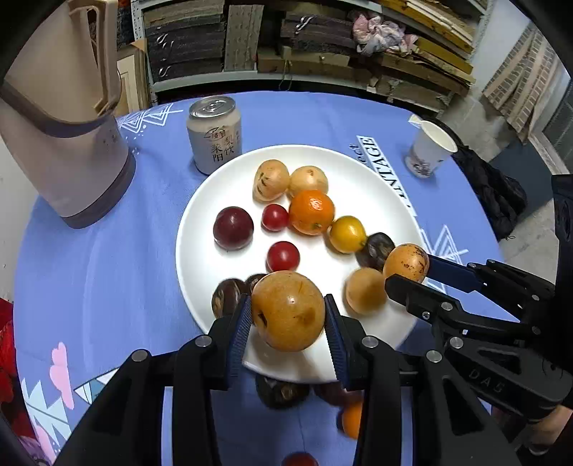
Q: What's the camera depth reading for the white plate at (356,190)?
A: 26.7 centimeters
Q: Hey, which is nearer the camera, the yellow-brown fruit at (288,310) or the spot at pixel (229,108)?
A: the yellow-brown fruit at (288,310)
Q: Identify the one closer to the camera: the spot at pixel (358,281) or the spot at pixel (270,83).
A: the spot at pixel (358,281)
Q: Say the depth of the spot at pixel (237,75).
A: 87.8 centimeters
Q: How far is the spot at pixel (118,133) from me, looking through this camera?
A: 20.4 centimeters
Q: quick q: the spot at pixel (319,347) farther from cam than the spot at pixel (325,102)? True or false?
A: false
